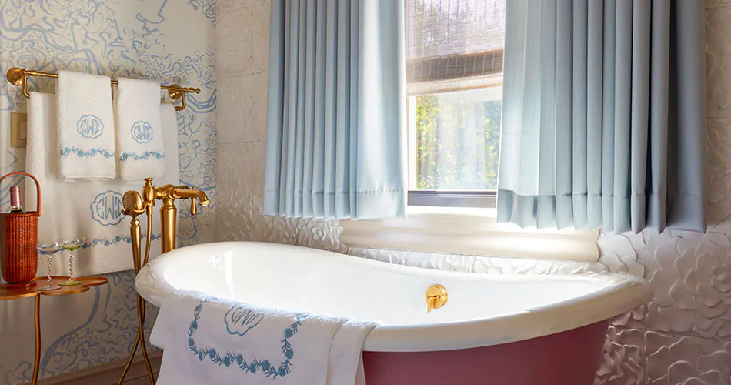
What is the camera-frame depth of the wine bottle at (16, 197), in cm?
179.5
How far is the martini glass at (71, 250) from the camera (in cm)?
190.6
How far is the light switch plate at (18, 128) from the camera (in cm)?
202.3
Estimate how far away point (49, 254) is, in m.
1.88
